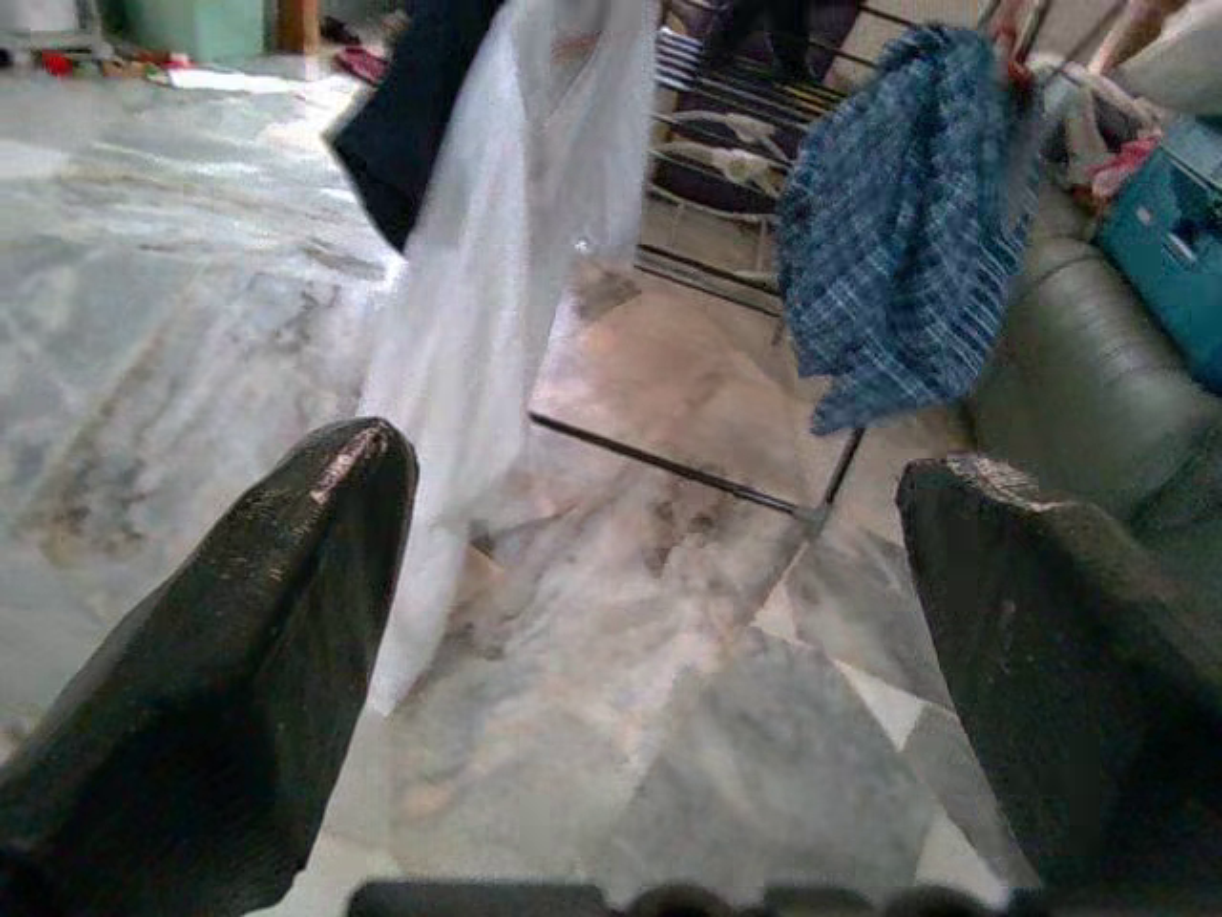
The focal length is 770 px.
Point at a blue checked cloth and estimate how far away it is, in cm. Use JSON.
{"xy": [898, 213], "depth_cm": 58.9}
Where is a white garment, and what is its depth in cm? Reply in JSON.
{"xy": [506, 251], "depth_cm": 50.8}
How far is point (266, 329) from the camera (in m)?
1.316
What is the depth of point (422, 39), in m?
0.439
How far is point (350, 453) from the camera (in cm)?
8.3
